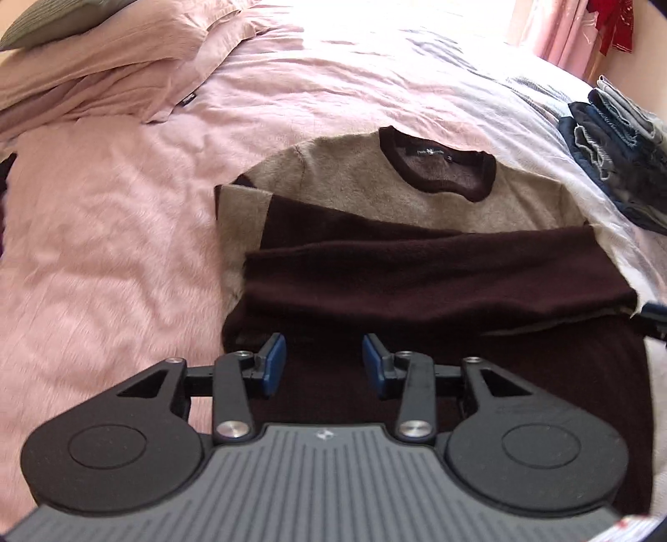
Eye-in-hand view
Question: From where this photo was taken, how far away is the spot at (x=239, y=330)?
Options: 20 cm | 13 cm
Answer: 20 cm

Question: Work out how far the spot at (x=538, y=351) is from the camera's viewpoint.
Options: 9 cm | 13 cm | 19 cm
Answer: 19 cm

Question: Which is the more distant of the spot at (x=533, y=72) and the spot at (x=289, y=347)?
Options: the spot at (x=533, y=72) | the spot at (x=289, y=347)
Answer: the spot at (x=533, y=72)

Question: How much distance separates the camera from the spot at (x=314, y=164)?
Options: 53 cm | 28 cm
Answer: 28 cm

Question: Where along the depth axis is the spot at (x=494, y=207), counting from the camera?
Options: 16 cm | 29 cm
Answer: 29 cm

